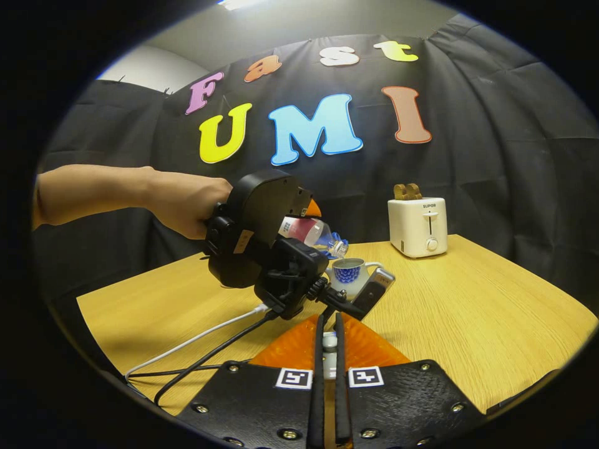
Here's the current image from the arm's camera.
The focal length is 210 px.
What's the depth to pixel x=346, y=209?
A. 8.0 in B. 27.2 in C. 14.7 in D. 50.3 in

B

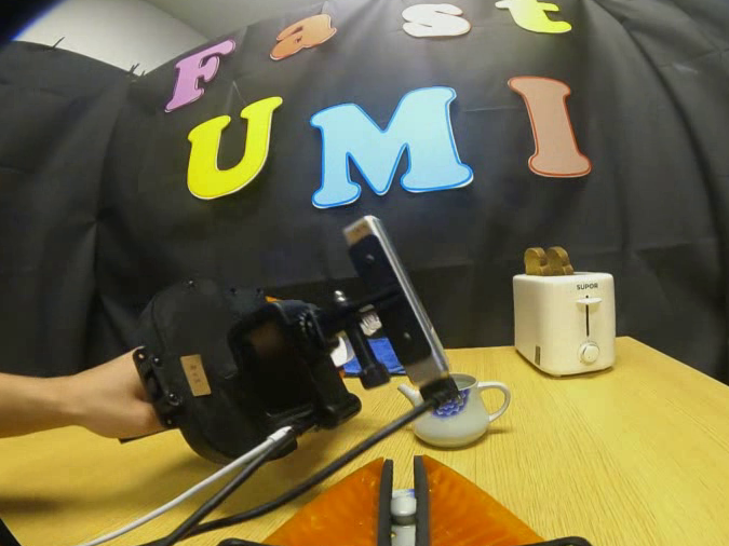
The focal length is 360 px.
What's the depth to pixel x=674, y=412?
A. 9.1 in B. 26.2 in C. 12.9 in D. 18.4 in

A

